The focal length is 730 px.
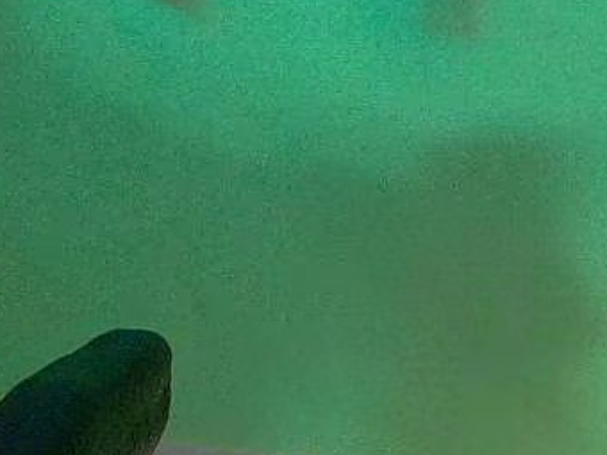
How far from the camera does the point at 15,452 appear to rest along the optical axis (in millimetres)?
69

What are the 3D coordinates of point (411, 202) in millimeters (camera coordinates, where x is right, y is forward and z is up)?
(40, 268, 9)

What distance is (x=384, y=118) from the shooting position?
255 mm

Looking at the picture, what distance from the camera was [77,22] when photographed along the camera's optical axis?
0.271 m

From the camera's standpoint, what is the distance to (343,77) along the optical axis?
0.253 m

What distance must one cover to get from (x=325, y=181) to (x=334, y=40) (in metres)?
0.052

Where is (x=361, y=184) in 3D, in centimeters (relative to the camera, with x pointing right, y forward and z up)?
(2.2, 27.0, 1.6)

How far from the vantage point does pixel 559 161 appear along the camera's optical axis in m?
0.245

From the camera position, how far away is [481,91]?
24.1 cm

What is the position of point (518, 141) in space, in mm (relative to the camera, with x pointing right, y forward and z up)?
(73, 245, 29)

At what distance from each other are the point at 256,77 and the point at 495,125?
0.085 metres

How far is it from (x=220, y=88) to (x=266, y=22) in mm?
31

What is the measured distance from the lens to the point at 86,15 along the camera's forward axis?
26.8 cm

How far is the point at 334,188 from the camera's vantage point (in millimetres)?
274

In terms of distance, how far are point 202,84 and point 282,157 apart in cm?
3.9

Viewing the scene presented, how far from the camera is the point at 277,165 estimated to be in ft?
0.906

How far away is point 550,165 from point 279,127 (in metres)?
0.097

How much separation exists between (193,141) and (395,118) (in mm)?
78
